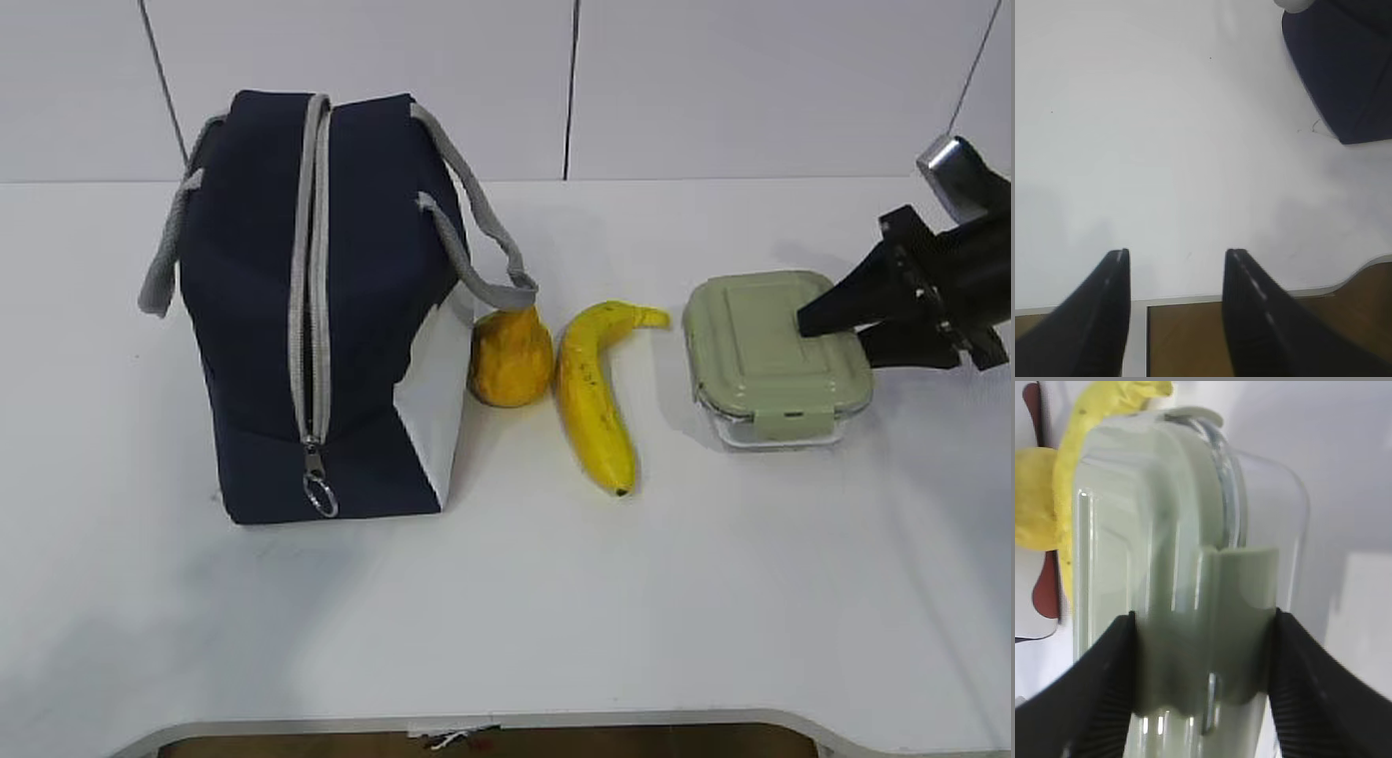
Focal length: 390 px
The gripper is lined up with the bag seen at 1366,71 once it moves 16.2 centimetres to the right and 3.7 centimetres up.
Only counting the approach direction, the bag seen at 1366,71 is forward of the fingertip plane by 23.9 centimetres.
